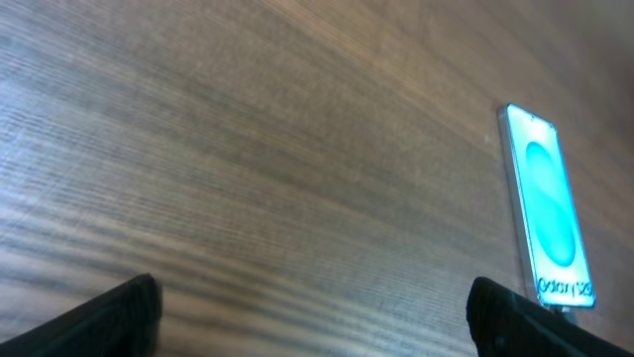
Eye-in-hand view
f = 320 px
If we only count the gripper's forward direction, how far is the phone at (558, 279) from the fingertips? 9.0 centimeters
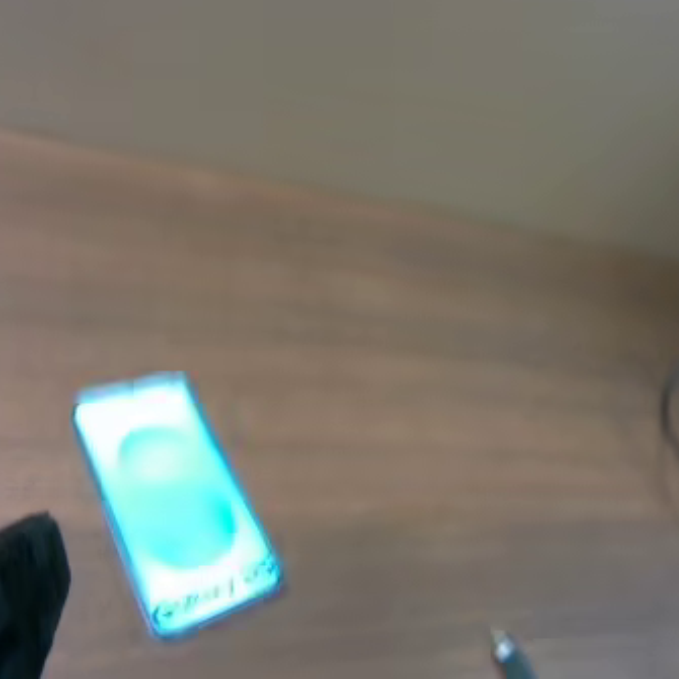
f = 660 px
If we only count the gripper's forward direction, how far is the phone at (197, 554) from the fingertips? 17.6 centimeters
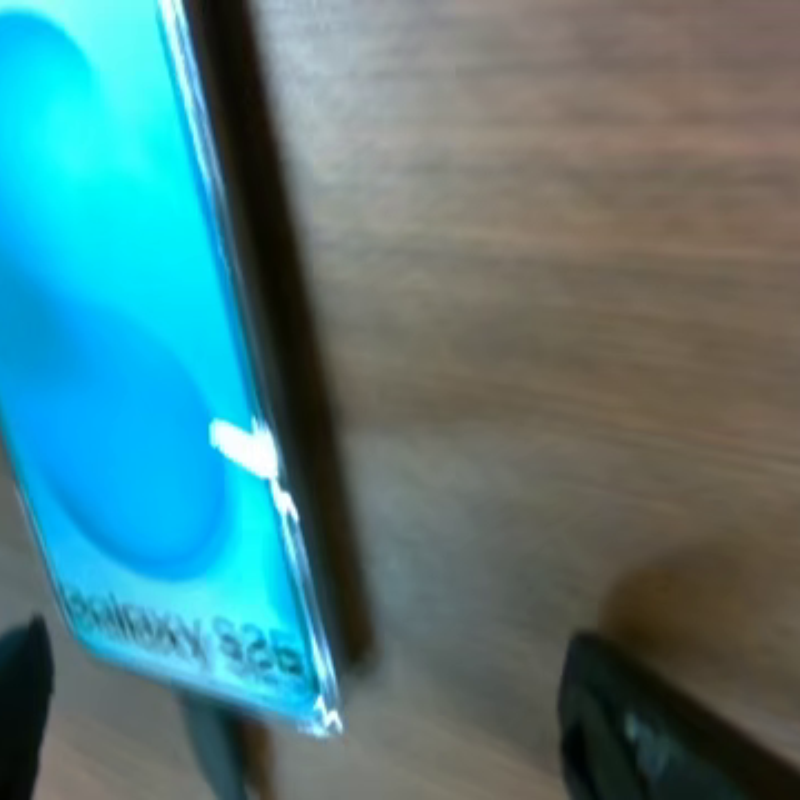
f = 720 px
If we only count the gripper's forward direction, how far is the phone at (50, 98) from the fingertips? 3.9 centimeters
